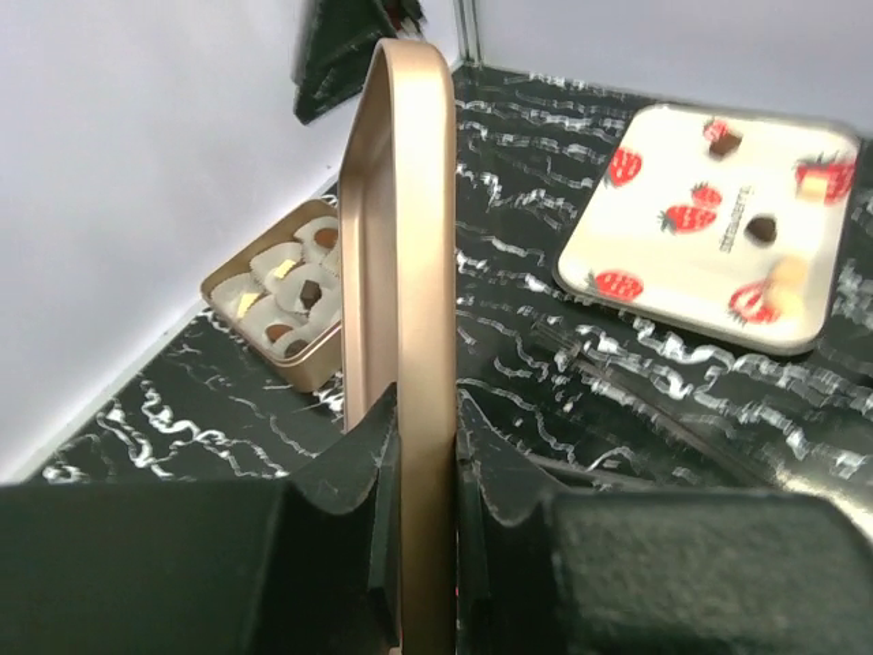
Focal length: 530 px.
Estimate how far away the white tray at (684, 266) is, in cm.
56.2
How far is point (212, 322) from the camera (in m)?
0.643
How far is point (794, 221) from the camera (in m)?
0.575
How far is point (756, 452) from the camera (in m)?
0.446
